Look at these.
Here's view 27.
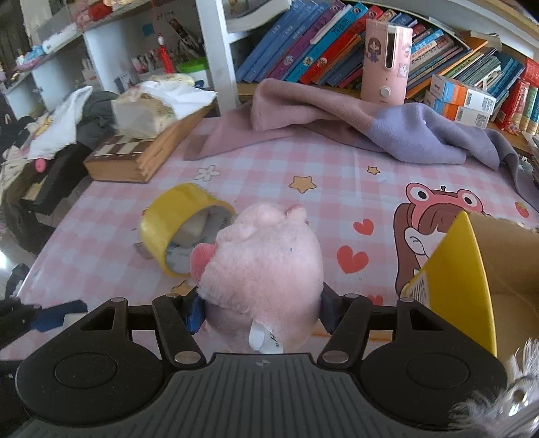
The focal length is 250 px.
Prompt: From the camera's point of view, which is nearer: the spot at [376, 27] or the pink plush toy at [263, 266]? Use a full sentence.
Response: Of the spot at [376, 27] and the pink plush toy at [263, 266], the lower depth value goes to the pink plush toy at [263, 266].

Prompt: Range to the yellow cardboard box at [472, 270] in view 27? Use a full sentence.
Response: Judging by eye, the yellow cardboard box at [472, 270] in view 27 is 108 mm from the camera.

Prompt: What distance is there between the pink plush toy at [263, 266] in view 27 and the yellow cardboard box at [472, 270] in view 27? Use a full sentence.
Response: The 3D distance between the pink plush toy at [263, 266] in view 27 and the yellow cardboard box at [472, 270] in view 27 comes to 124 mm.

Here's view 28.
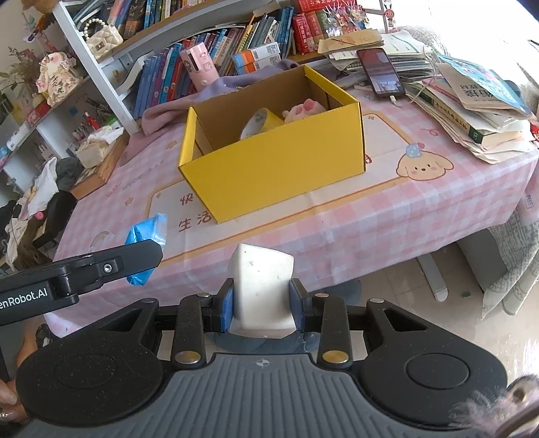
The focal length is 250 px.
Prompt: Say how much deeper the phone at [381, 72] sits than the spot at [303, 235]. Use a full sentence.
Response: Behind the spot at [303, 235], at a greater camera distance, sits the phone at [381, 72], by 133 mm.

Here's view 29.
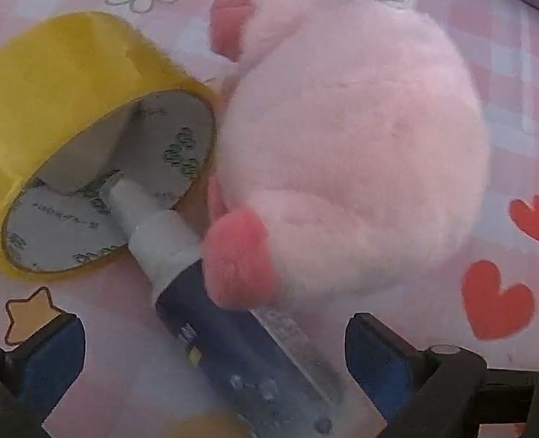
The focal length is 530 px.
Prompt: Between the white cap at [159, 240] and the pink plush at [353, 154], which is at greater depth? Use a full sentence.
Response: Ranking the white cap at [159, 240] and the pink plush at [353, 154] by depth, the farther comes out as the white cap.

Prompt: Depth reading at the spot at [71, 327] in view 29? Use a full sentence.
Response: The distance from the camera to the spot at [71, 327] in view 29 is 114 mm.

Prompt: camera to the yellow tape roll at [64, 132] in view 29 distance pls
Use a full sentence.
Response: The camera depth at the yellow tape roll at [64, 132] in view 29 is 129 mm.

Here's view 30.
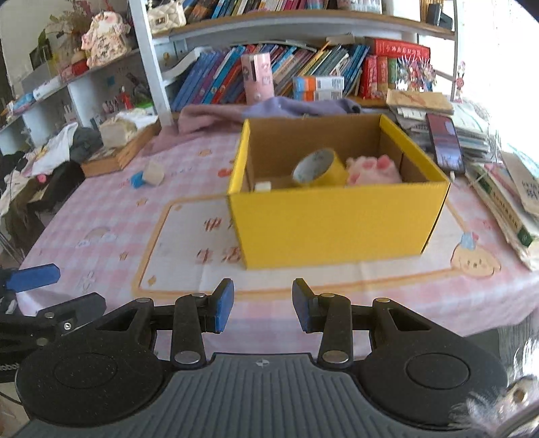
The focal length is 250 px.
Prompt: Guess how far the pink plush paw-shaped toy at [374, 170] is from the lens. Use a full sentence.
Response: From where the picture was taken, the pink plush paw-shaped toy at [374, 170] is about 322 mm away.

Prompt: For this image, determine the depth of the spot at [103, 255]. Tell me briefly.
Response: The camera depth at the spot at [103, 255] is 363 mm.

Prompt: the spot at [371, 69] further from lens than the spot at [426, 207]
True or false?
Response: True.

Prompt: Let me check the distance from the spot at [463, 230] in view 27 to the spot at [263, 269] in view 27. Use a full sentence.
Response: The spot at [463, 230] in view 27 and the spot at [263, 269] in view 27 sit about 132 mm from each other.

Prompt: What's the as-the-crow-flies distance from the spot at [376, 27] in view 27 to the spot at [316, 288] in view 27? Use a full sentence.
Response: The distance separating the spot at [376, 27] in view 27 and the spot at [316, 288] in view 27 is roughly 410 mm.

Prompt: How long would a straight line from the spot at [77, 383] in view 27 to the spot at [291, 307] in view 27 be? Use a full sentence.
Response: distance from the spot at [77, 383] in view 27 to the spot at [291, 307] in view 27 is roughly 82 mm

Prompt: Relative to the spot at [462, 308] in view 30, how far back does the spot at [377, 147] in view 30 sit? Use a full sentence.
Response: Along the optical axis, the spot at [377, 147] in view 30 lies beyond the spot at [462, 308] in view 30 by 167 mm.

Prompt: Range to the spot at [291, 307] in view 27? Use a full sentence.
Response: Along the camera's viewing axis, the spot at [291, 307] in view 27 is 99 mm out.

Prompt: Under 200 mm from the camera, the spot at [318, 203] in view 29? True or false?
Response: True.

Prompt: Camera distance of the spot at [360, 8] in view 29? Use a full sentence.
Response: The camera sees the spot at [360, 8] in view 29 at a depth of 119 mm.

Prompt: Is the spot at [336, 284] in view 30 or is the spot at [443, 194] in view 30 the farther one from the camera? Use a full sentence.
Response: Between the spot at [336, 284] in view 30 and the spot at [443, 194] in view 30, the greater distance from the camera belongs to the spot at [336, 284] in view 30.

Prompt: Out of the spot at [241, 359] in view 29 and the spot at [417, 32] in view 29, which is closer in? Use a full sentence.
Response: The nearer to the camera, of the spot at [241, 359] in view 29 and the spot at [417, 32] in view 29, is the spot at [417, 32] in view 29.

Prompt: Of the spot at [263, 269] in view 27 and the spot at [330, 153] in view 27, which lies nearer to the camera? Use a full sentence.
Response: Of the spot at [263, 269] in view 27 and the spot at [330, 153] in view 27, the shallower in depth is the spot at [263, 269] in view 27.

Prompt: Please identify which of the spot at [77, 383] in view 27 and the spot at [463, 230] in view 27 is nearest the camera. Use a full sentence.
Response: Checking the spot at [77, 383] in view 27 against the spot at [463, 230] in view 27, the one with less depth is the spot at [77, 383] in view 27.

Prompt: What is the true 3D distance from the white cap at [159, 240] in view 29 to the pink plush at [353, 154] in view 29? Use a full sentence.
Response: A string stretched from the white cap at [159, 240] in view 29 to the pink plush at [353, 154] in view 29 would measure 85 mm.

